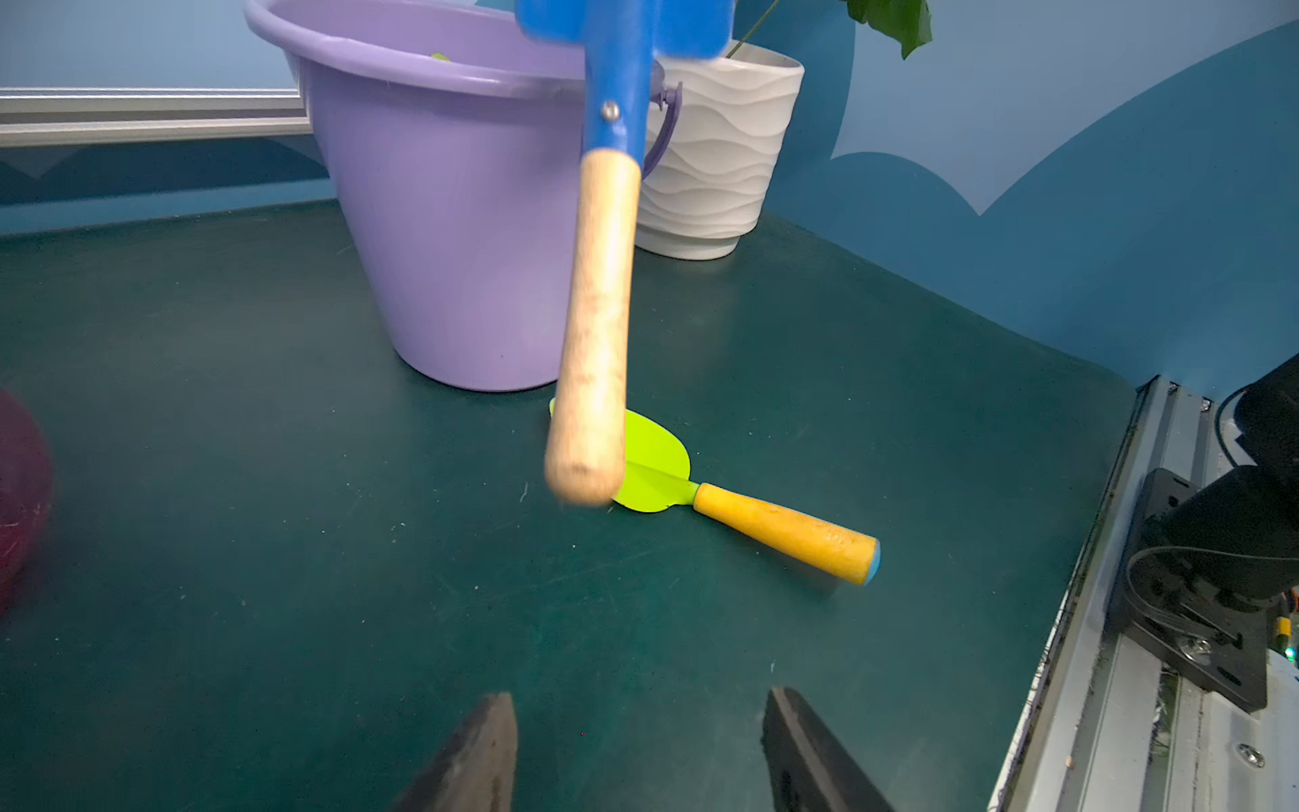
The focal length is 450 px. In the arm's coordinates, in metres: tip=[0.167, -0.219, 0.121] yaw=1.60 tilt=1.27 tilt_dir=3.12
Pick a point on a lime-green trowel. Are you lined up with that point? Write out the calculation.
Lime-green trowel: pixel (818, 543)
Going straight down, the gripper lands at: (595, 795)
Gap right in the picture ~ 0.108 m
Gap up in the picture ~ 0.098 m
Picture right, in the arm's axes = (cos(yaw), sin(yaw)) = (cos(1.60), sin(1.60)) = (-0.029, 1.000)
Picture up, in the arm's axes = (-sin(yaw), cos(yaw)) = (-1.000, -0.029)
Move = gap right * picture right + gap up * picture up = 0.108 * (-0.029, 1.000) + 0.098 * (-1.000, -0.029) = (-0.101, 0.105) m
Goal = tip + move = (0.167, -0.219) + (-0.101, 0.105) = (0.066, -0.114) m
Distance to move = sqrt((-0.101)**2 + 0.105**2) = 0.146 m
Lined up (within 0.02 m)? 0.146 >= 0.02, so no
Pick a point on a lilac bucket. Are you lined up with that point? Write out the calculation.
Lilac bucket: pixel (448, 142)
Going straight down, the gripper lands at: (595, 795)
Gap right in the picture ~ -0.091 m
Gap up in the picture ~ 0.196 m
Picture right, in the arm's axes = (cos(yaw), sin(yaw)) = (cos(1.60), sin(1.60)) = (-0.029, 1.000)
Picture up, in the arm's axes = (-sin(yaw), cos(yaw)) = (-1.000, -0.029)
Move = gap right * picture right + gap up * picture up = -0.091 * (-0.029, 1.000) + 0.196 * (-1.000, -0.029) = (-0.193, -0.097) m
Goal = tip + move = (0.167, -0.219) + (-0.193, -0.097) = (-0.026, -0.316) m
Distance to move = sqrt((-0.193)**2 + (-0.097)**2) = 0.216 m
Lined up (within 0.02 m)? 0.216 >= 0.02, so no
